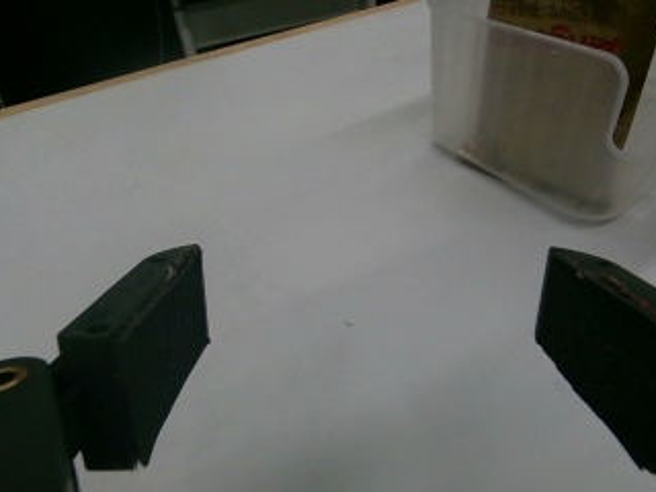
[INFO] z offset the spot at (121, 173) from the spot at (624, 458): 15.6 centimetres
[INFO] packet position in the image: (644, 58)
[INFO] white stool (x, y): not found
